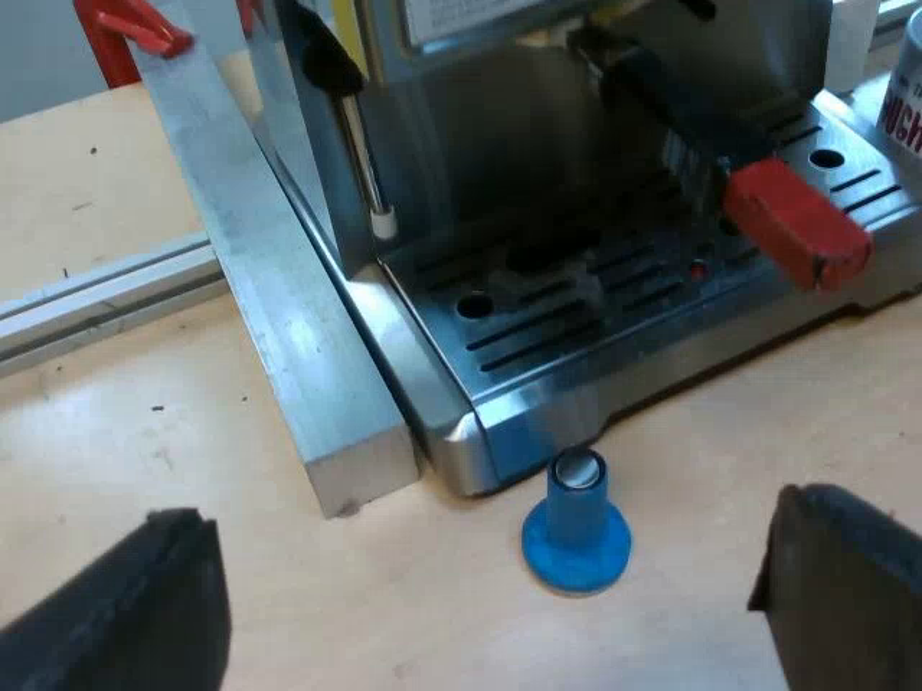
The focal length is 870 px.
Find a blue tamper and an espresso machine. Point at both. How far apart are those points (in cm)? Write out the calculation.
Blue tamper: at (576, 526), depth ~ 37.4 cm
Espresso machine: at (576, 187), depth ~ 49.6 cm
Gap in the image plane ~ 17.1 cm
Depth gap = 49.6 - 37.4 = 12.2 cm
Distance = sqrt(gap in the image plane**2 + depth gap**2) = sqrt(17.1**2 + 12.2**2) = 21.0 cm
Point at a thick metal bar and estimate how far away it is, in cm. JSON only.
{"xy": [274, 288], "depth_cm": 47.5}
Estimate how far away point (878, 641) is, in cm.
9.1
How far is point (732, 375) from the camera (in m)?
0.472
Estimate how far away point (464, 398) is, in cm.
40.9
